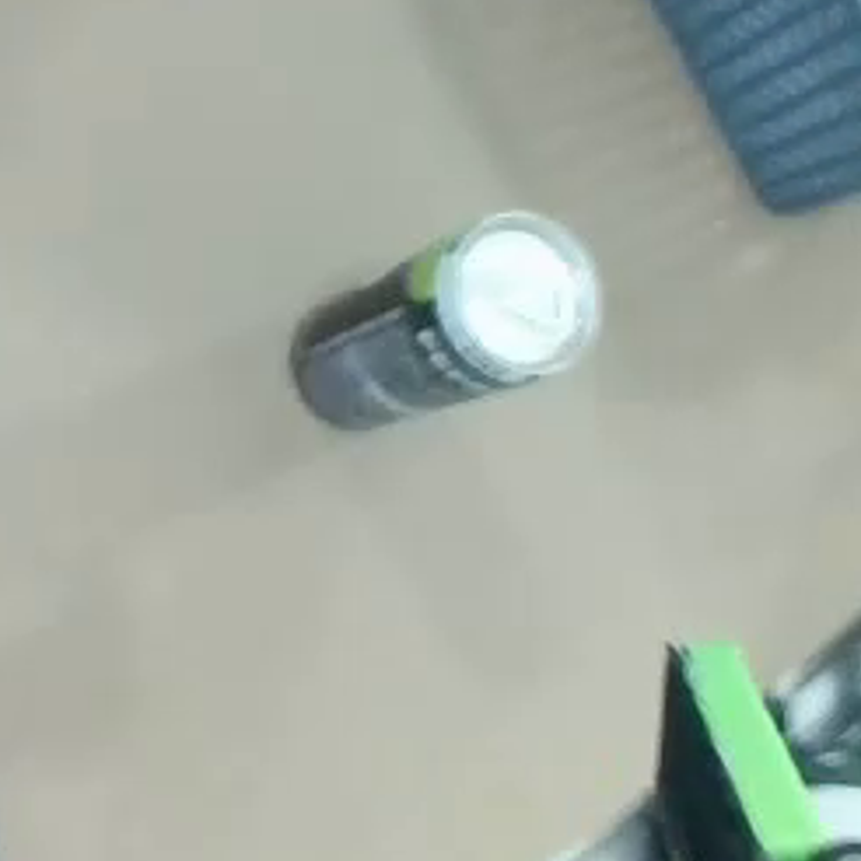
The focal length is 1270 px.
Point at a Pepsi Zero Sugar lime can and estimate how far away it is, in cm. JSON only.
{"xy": [495, 306], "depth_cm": 40.2}
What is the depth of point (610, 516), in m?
0.555
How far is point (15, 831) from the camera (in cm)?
43.7
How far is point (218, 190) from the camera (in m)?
0.519
